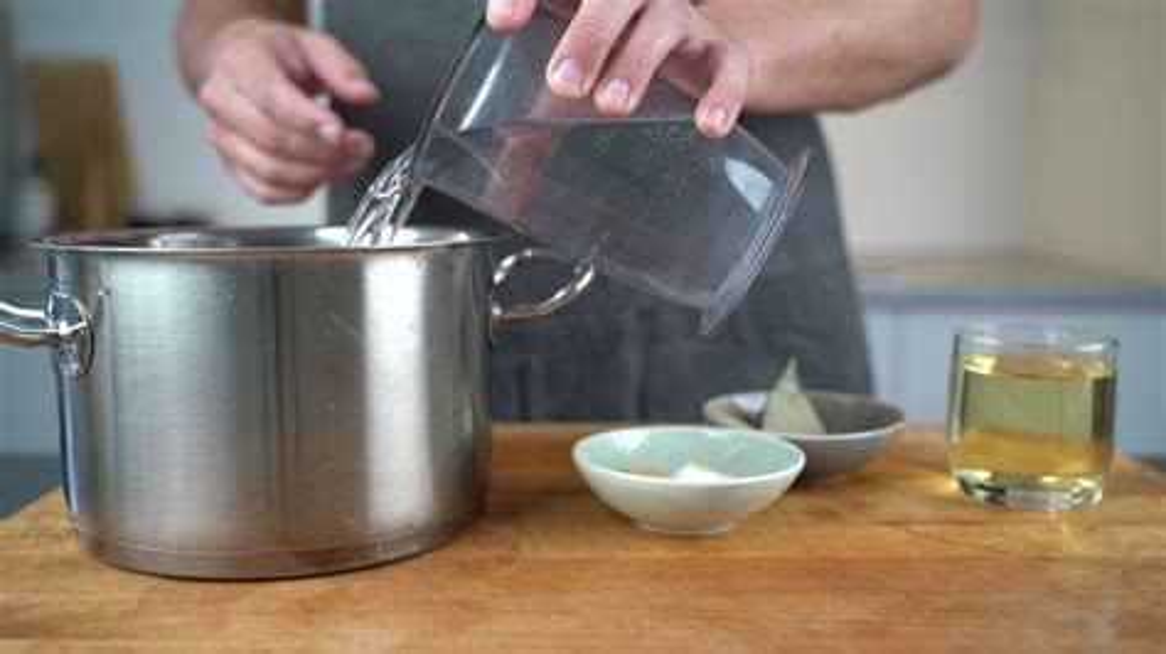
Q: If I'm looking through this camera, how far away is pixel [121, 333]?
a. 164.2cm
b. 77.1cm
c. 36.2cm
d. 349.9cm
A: b. 77.1cm
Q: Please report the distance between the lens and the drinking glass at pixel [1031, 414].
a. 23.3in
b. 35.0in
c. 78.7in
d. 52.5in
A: b. 35.0in
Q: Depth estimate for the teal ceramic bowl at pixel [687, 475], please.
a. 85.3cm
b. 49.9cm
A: a. 85.3cm
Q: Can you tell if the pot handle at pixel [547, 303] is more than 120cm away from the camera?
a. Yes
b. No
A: b. No
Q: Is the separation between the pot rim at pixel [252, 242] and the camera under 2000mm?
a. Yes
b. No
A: a. Yes
